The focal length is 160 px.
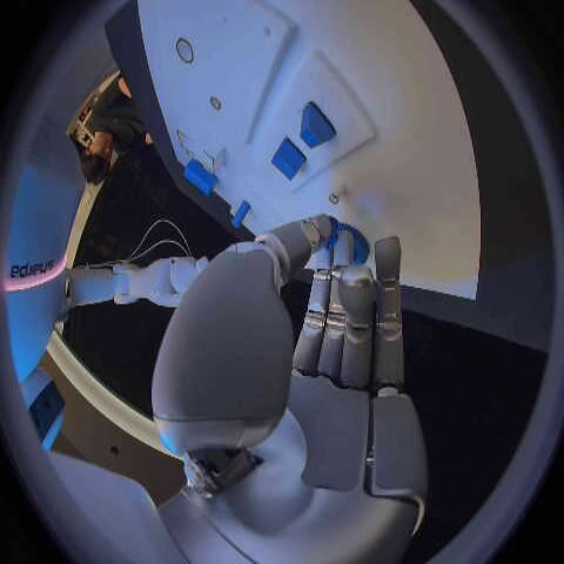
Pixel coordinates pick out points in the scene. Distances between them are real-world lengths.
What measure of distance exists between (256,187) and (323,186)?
0.351 feet

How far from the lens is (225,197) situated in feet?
1.018

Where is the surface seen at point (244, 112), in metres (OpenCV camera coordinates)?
(-0.032, -0.113, 0.101)

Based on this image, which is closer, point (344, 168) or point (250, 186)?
point (344, 168)

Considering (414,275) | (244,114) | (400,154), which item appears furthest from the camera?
(414,275)

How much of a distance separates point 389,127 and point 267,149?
0.357 ft

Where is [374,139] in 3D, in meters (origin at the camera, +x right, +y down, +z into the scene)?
(0.056, -0.072, 0.075)

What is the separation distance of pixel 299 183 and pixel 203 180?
0.189 meters

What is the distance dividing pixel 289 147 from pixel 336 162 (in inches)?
1.50

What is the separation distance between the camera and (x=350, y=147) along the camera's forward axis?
8.5 centimetres

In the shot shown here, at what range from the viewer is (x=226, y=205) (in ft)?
1.188

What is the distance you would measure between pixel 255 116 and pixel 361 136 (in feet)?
0.275

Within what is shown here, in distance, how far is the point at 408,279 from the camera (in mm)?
159

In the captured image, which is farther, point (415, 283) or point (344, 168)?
point (415, 283)

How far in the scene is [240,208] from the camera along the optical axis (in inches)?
9.31

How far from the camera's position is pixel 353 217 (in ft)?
0.484

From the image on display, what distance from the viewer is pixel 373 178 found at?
0.321 ft

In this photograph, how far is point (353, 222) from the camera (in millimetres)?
153

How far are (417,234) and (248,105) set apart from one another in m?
0.164

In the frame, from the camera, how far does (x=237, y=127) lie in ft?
0.394

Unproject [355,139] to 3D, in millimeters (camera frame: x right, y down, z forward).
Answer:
(45, -71, 78)

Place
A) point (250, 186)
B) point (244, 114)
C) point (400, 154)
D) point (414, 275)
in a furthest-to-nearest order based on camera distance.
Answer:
point (250, 186) > point (414, 275) > point (244, 114) > point (400, 154)

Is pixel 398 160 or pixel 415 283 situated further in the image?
pixel 415 283
